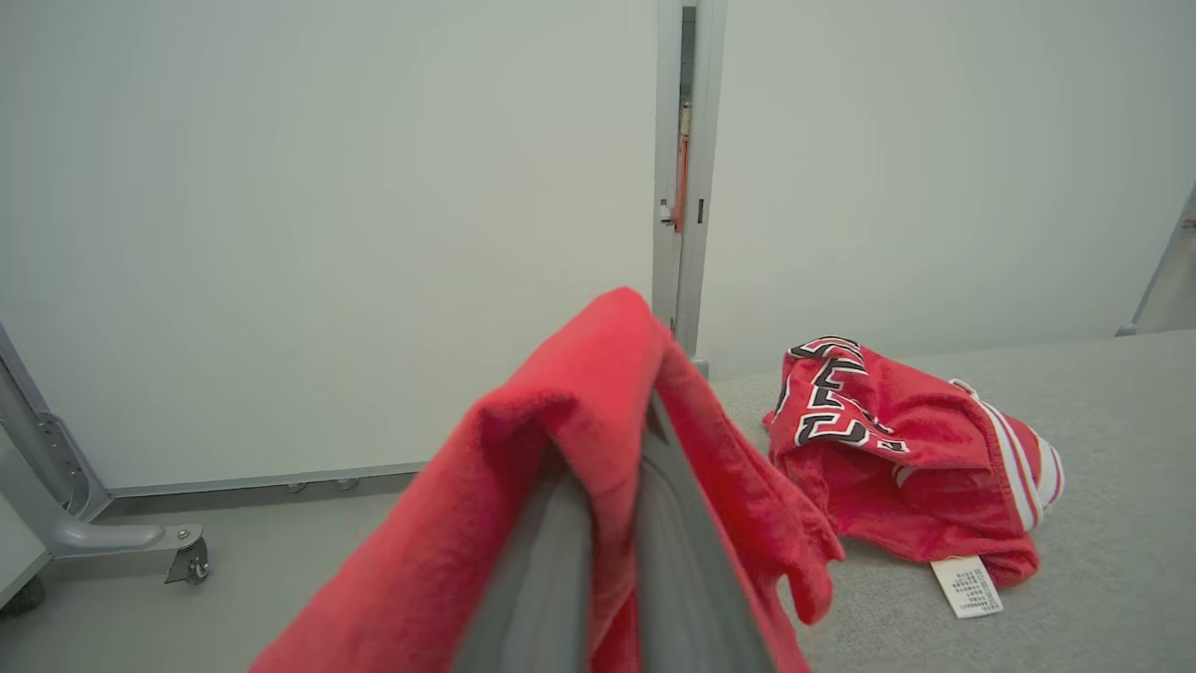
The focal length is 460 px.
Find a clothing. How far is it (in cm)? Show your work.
Pixel: (932, 475)
Edge pixels: (774, 409), (1045, 512)
Size in the image = √((1045 − 774)² + (512 − 409)²) = 290 px
Actual size ≈ 16.5 cm
Depth = focal length × actual size ÷ size in the image = 460 × 16.5 ÷ 290 = 26.2 cm
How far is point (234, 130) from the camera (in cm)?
54.5
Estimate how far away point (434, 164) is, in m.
0.606
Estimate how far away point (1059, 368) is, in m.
0.433
